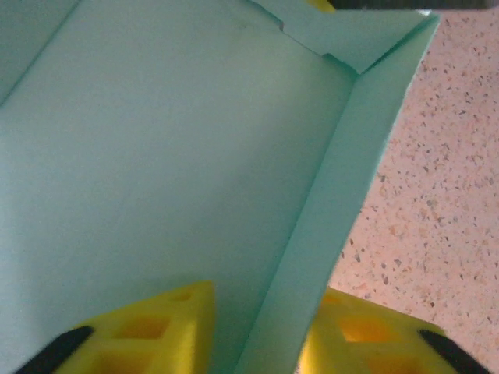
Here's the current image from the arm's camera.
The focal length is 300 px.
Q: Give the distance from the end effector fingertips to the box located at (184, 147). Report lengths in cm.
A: Approximately 5.4 cm.
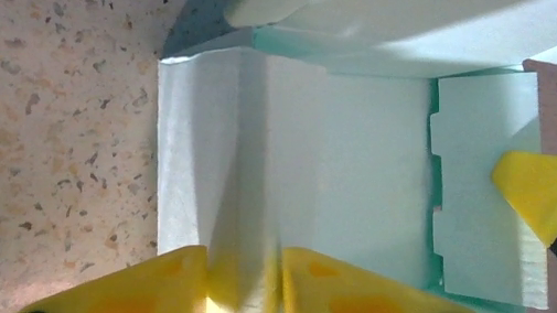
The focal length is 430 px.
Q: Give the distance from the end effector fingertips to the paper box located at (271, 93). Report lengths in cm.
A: Approximately 3.9 cm.
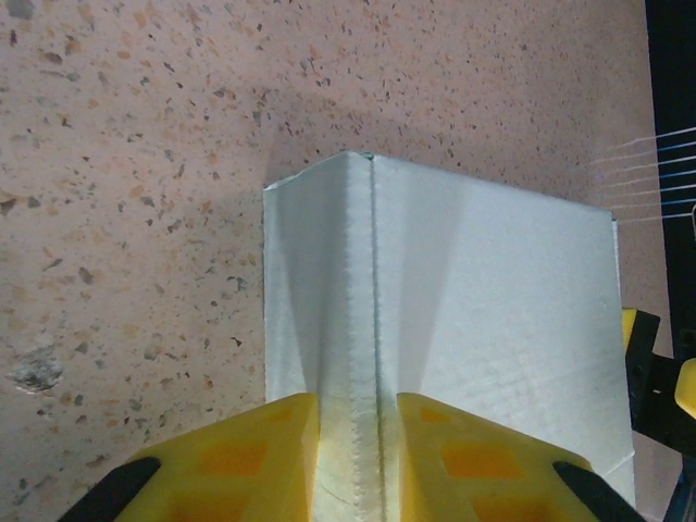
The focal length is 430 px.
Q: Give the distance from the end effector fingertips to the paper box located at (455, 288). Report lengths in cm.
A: Approximately 4.2 cm.
